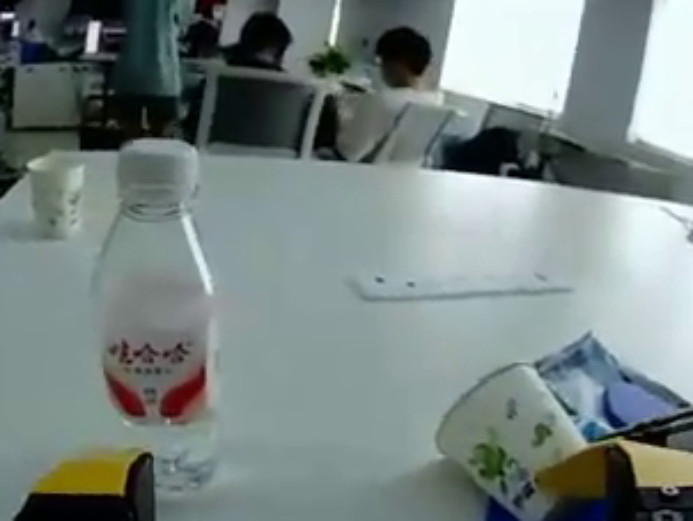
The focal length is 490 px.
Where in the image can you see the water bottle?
[157, 338]

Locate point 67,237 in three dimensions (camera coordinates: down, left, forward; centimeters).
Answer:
(-2.4, 31.7, 48.8)

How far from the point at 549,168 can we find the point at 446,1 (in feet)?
8.142

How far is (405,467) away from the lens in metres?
0.275

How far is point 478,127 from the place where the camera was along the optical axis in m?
3.015

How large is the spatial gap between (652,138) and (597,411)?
2.758 meters

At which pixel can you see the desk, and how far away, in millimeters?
(340, 372), 357 millimeters

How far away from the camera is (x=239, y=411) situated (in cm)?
29.9

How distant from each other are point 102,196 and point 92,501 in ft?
2.114

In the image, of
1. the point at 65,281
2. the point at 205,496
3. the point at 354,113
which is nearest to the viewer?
the point at 205,496

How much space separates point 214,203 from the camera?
2.222 ft

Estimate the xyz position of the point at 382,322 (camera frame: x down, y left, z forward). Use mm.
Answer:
(56, -32, 435)

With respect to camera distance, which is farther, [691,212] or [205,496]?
[691,212]

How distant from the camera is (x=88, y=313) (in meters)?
0.368

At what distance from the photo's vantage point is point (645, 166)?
227.9 centimetres

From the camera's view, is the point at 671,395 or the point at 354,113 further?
the point at 354,113

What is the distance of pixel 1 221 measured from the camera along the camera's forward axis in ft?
1.644

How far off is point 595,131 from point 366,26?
382.0cm

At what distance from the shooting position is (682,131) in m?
2.194
